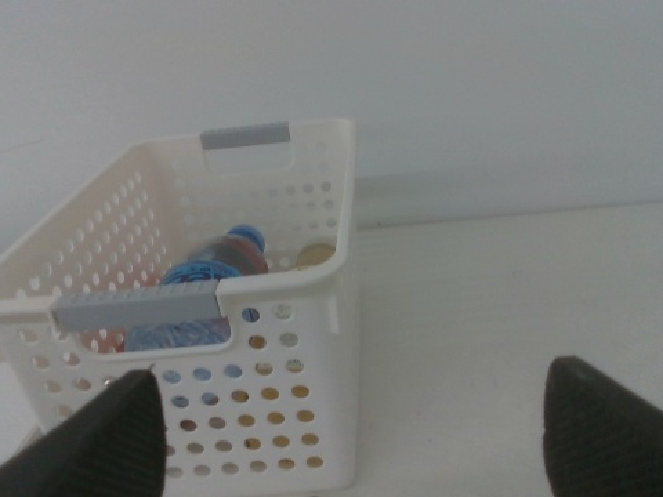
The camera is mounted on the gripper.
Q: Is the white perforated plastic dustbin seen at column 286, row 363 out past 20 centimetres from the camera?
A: Yes
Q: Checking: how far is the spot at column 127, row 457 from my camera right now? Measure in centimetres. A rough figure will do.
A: The spot at column 127, row 457 sits about 10 centimetres away.
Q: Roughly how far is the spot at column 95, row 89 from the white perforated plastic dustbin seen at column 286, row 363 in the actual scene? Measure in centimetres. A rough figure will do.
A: Roughly 42 centimetres in a straight line.
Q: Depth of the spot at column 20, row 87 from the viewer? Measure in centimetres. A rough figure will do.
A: Somewhere near 60 centimetres.
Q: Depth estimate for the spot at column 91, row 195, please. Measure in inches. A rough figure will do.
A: Somewhere near 17 inches.
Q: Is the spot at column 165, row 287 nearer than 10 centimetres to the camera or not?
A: No
